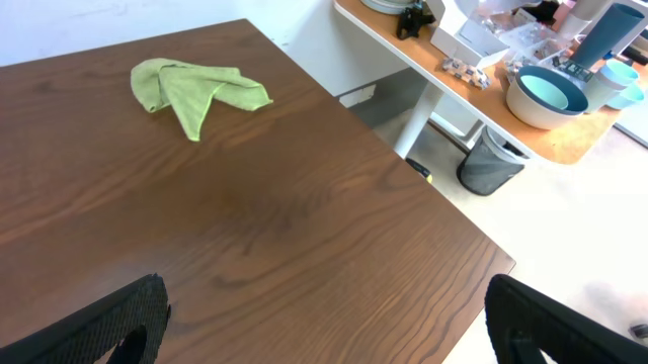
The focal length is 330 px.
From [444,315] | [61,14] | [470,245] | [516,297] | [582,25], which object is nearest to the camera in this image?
[516,297]

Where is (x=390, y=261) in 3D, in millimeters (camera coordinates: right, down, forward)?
(105, 122, 497)

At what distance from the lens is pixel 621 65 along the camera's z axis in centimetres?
83.8

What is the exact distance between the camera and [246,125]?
0.597 m

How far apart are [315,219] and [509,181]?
1.773 meters

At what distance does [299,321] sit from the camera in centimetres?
41.6

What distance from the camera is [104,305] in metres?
0.072

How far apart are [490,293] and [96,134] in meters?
0.593

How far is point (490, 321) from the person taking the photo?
0.307ft

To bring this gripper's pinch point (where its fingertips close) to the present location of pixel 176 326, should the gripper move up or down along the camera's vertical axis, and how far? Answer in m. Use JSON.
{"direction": "down", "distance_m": 0.136}

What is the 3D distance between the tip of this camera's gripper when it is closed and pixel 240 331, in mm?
348

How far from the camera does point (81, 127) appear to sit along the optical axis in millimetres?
517

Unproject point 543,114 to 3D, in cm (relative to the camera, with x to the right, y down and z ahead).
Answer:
(50.4, -14.9, 73.9)

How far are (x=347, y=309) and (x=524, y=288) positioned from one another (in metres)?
0.386

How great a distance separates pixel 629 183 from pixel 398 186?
2.425 meters

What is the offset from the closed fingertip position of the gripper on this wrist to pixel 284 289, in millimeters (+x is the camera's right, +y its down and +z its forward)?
(-49, 110, 341)

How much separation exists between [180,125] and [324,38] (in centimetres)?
70.3

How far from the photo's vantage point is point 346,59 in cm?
127.3

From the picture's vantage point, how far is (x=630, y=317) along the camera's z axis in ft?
4.927

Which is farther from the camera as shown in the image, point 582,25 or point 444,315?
point 582,25

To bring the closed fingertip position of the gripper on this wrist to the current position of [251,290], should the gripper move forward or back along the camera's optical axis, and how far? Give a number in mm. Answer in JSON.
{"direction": "forward", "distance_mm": 331}

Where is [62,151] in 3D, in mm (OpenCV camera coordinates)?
(-386, -44, 485)

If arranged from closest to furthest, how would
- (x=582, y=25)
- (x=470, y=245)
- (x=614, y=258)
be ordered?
(x=470, y=245)
(x=582, y=25)
(x=614, y=258)

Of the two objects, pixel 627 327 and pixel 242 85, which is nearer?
pixel 242 85

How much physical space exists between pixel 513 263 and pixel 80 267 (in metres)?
0.631

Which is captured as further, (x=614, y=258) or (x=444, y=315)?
(x=614, y=258)

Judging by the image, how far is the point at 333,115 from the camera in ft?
2.182
